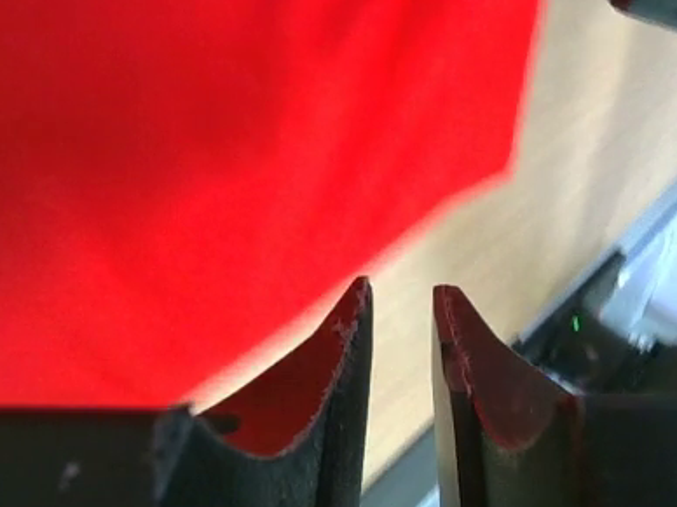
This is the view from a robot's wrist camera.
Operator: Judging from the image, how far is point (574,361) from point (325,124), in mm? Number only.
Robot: 409
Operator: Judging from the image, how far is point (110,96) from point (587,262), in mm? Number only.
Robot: 474
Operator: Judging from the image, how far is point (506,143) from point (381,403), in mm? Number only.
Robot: 165
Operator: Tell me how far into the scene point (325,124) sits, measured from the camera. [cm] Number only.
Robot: 20.6
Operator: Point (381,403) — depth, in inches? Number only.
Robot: 15.2
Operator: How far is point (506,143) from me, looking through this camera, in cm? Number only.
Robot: 30.1
